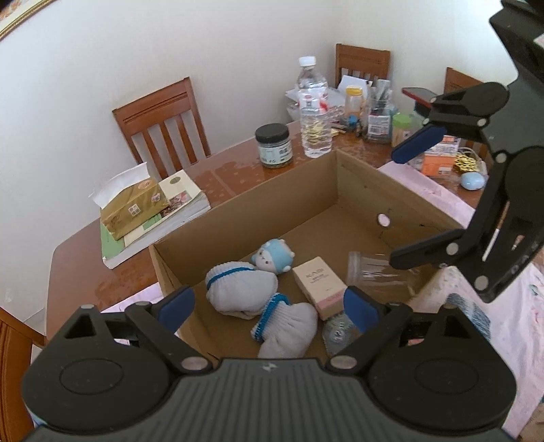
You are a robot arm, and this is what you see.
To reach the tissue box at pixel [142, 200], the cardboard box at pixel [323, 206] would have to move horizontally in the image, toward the left.
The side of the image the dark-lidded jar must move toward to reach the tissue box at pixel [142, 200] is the left.
